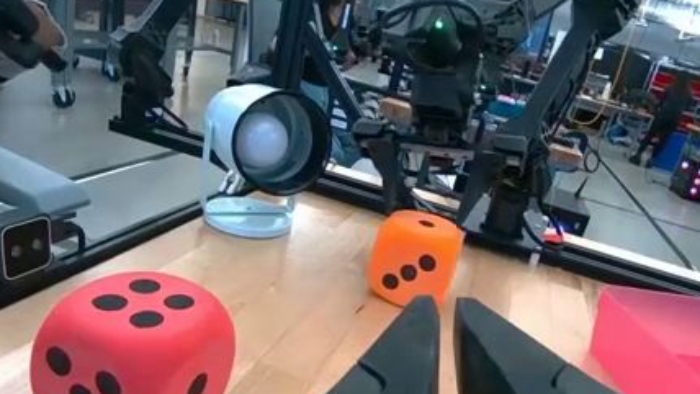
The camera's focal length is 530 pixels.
If both were the same real size, which would look smaller in the photo: the orange die at pixel (416, 250) or the red die at pixel (133, 345)?
the orange die
In a swap of the orange die at pixel (416, 250) and the red die at pixel (133, 345), is the orange die at pixel (416, 250)'s trip across the image toward the right or left?
left
Suppose a sound pulse were emitted from the camera. Which would it hit later, the red die at pixel (133, 345) or the orange die at pixel (416, 250)?
the orange die
